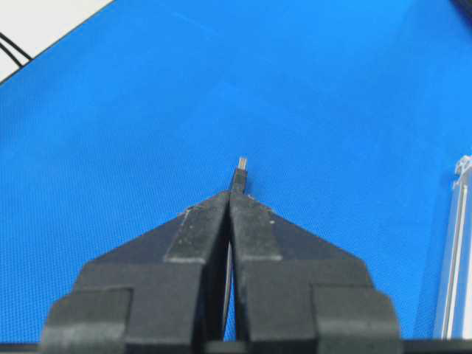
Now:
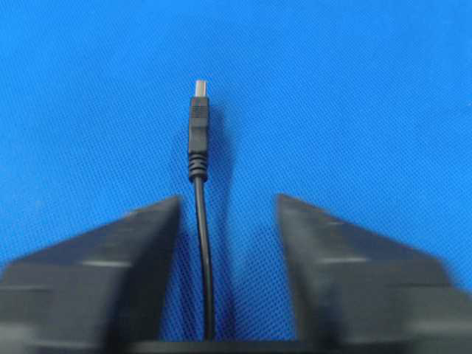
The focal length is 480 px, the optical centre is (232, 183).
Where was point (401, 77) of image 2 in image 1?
[376, 190]
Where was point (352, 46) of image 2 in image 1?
[348, 159]
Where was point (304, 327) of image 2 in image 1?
on the gripper
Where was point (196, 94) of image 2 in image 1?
[239, 167]
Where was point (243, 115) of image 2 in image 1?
[264, 188]
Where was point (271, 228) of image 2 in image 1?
hidden
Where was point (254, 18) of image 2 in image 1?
[284, 121]
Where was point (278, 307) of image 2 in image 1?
hidden
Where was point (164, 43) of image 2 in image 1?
[219, 123]
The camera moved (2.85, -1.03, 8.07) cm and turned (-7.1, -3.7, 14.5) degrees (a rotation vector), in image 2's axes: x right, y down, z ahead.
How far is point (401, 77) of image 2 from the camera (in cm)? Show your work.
Match in image 1: (376, 190)
Lens distortion: small
Without the rotation = (376, 190) rotated by (7.1, 3.7, -14.5) degrees = (401, 89)
Disparity in y = 89 - 77 = 12 px
Pixels from centre = 89 - 183 = -94 px
Depth = (focal length * move down - pixels from centre * move ahead) / disparity = (480 * (-1.03) - (-94) * 8.07) / 12 = (-494.4 - (-758.58)) / 12 = 264.18 / 12 = 22.0 cm
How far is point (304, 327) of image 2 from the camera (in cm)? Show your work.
Match in image 1: it moves with the camera, so can't triangulate
Depth ~ 12.2 cm
